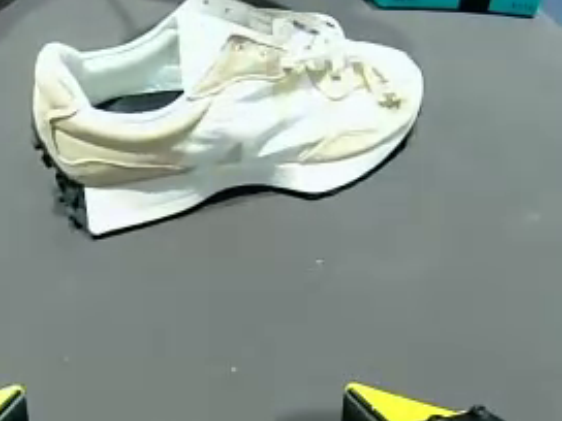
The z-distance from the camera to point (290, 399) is 225 millimetres.
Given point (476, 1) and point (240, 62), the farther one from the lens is point (476, 1).
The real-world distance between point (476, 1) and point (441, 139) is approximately 307 millimetres.
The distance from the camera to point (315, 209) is 306 millimetres.
